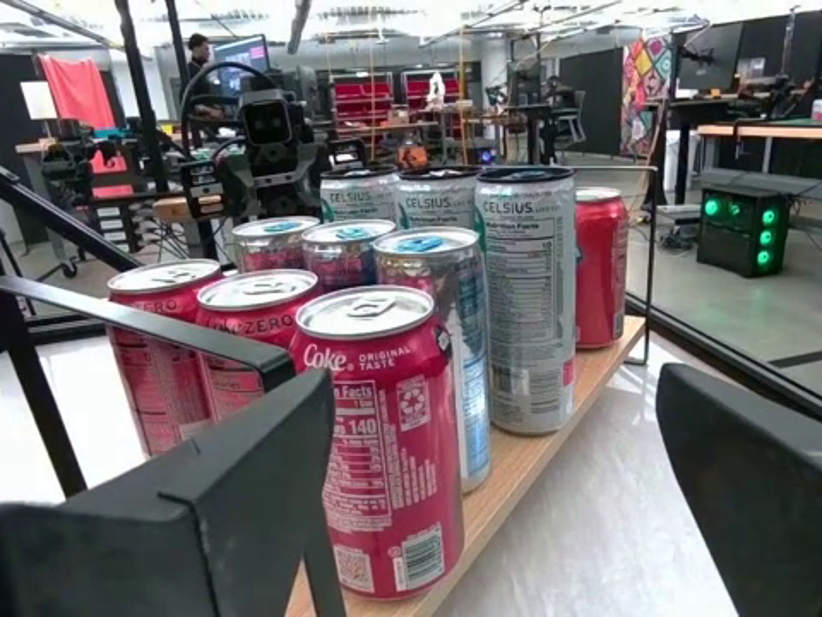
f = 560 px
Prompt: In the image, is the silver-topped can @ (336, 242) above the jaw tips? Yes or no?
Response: Yes.

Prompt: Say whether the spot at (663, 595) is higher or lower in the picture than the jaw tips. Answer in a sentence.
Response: In the picture, the spot at (663, 595) appears lower than the jaw tips.

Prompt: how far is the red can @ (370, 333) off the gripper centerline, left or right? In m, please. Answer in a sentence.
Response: The left-right offset of the red can @ (370, 333) with respect to the end effector is 0.037 m to the left.

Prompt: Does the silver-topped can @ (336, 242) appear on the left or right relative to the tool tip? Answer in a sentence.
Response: For alignment with the silver-topped can @ (336, 242), the direction of travel is left.

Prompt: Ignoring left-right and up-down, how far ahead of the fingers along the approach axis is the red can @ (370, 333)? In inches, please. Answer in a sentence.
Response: In the gripper's forward direction, the gap from the tips to the red can @ (370, 333) measures 3.5 in.

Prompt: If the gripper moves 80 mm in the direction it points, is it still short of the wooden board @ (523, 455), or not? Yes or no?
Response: Yes

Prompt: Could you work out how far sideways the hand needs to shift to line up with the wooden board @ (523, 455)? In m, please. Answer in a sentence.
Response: The left/right gap between the gripper fingers and the wooden board @ (523, 455) measures 0.036 m to the right.

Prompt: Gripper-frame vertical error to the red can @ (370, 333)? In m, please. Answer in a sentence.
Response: The gripper's vertical error to the red can @ (370, 333), expressed in its own frame, is 0.023 m down.

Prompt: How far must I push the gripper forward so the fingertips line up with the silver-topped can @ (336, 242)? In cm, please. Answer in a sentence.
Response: Along the tool axis, the silver-topped can @ (336, 242) sits beyond the tool tip by 17.9 cm.

